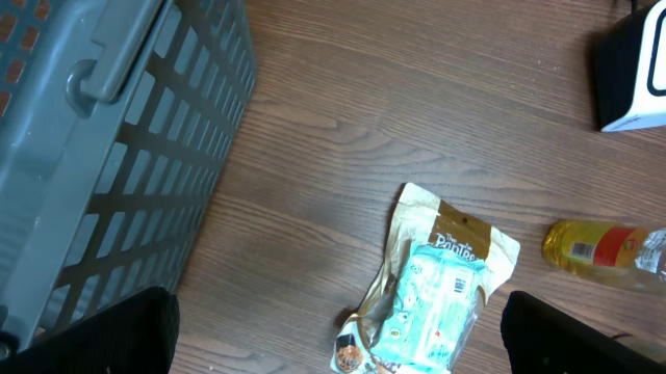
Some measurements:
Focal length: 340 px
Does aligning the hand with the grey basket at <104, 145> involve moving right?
no
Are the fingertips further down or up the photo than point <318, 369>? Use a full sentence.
In the photo, the fingertips appear further up.
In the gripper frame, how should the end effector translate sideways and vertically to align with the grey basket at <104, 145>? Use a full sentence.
The alignment correction needed for the grey basket at <104, 145> in the tool frame is 9.6 centimeters to the left and 2.6 centimeters up.
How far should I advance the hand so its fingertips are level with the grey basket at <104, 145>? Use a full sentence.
In the pointing direction, the distance still to close between the jaws and the grey basket at <104, 145> is 6.3 centimeters.
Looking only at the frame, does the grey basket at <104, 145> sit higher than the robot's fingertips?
Yes.
